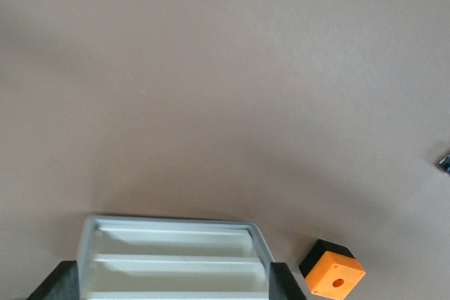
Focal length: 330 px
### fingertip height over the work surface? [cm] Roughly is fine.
33cm

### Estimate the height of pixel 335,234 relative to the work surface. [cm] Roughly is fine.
0cm

